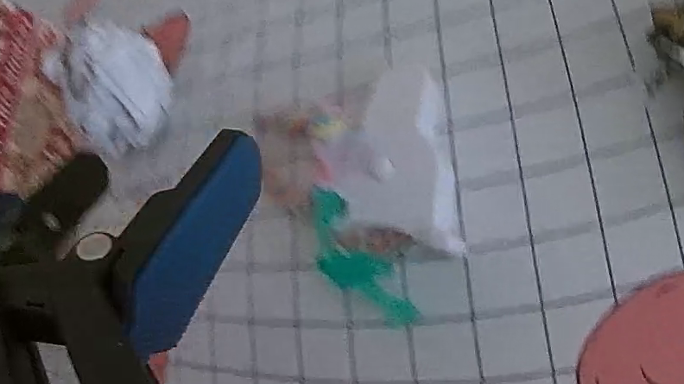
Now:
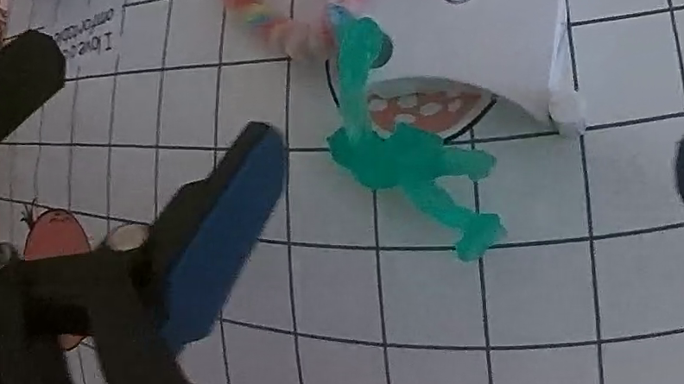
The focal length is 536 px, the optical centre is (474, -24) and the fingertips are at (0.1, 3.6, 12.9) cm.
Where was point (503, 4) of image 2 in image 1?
[407, 182]
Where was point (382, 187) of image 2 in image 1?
[347, 286]
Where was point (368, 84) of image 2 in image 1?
[334, 226]
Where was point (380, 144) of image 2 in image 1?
[343, 260]
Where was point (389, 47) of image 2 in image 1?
[345, 205]
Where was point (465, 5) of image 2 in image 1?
[387, 182]
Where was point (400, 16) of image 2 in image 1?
[351, 189]
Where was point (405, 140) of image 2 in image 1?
[358, 258]
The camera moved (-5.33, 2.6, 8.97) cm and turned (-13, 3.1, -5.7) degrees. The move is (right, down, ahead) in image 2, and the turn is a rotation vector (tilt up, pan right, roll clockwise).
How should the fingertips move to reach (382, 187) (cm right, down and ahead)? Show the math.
Match in image 1: (347, 286)
Lens distortion: too large to triangulate
Depth ≈ 13.0 cm
Right of the camera ≈ -2.4 cm
Down from the camera ≈ 5.5 cm
From the fingertips = (right, down, depth) − fingertips = (-2.4, 5.5, 13.0) − (0.1, 3.6, 12.9) = (-2.5, 1.9, 0.1) cm
Would the fingertips close on that exact spot? no
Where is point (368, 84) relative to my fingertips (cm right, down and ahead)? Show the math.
Match in image 1: (334, 226)
Lens distortion: too large to triangulate
Depth ≈ 13.4 cm
Right of the camera = (x − centre x) × depth ÷ focal length = (368 − 474) × 13.4 ÷ 536 = -2.7 cm
Down from the camera = (y − centre y) × depth ÷ focal length = (84 − (-24)) × 13.4 ÷ 536 = 2.7 cm
From the fingertips = (right, down, depth) − fingertips = (-2.7, 2.7, 13.4) − (0.1, 3.6, 12.9) = (-2.8, -0.9, 0.5) cm
Would the fingertips close on that exact spot? maybe
